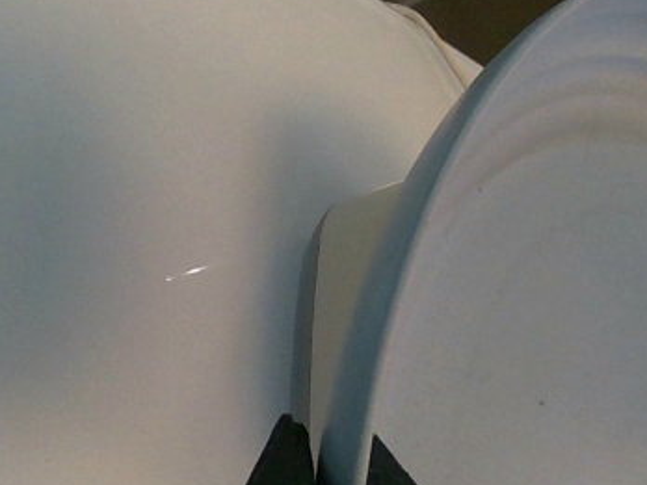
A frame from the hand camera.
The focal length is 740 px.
Prompt: How far is the plate at pixel (625,383) from point (67,75)?
Response: It's about 37.5 centimeters.

Prompt: How far is point (595,357) from point (465,240)?
Response: It's about 4.1 centimeters.

Prompt: How far is point (527,294) from point (138,58)?
Response: It's about 39.1 centimeters.

